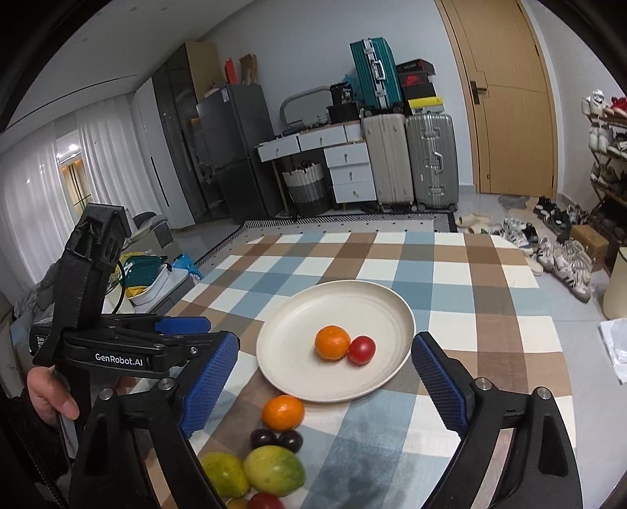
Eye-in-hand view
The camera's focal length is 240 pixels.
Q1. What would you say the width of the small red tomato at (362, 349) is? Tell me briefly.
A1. Maybe 2.9 cm.

